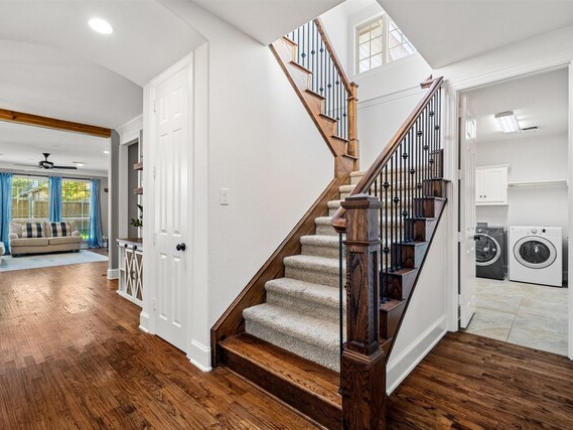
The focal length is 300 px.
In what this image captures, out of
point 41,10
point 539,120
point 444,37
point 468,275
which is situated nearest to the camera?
point 41,10

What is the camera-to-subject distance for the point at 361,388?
1443 mm

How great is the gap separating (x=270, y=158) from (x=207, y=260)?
3.40ft

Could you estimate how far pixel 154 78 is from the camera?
2.75 meters

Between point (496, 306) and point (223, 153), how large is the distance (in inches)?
147

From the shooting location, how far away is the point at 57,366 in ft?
7.05

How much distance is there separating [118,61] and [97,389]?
8.16ft

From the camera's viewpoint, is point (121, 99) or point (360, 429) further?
point (121, 99)

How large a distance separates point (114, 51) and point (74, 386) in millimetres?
2441

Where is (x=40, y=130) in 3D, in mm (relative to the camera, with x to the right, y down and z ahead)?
(-4310, -1482, 5120)

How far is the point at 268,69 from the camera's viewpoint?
2.64 metres

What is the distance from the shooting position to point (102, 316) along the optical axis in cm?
319

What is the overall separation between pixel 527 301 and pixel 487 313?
3.12ft

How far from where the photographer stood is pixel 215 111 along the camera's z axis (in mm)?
2191

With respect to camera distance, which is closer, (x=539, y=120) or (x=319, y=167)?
(x=319, y=167)

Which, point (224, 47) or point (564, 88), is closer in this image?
point (224, 47)

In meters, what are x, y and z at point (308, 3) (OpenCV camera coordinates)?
(0.15, -1.41, 2.01)

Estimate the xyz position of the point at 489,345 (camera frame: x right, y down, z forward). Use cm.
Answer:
(172, 111, 262)

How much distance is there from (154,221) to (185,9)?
171cm

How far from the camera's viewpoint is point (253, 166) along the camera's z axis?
247cm

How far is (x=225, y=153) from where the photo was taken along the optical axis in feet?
7.39

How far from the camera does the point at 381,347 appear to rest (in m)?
1.70

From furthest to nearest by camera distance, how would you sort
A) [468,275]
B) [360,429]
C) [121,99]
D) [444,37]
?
[121,99] → [468,275] → [444,37] → [360,429]
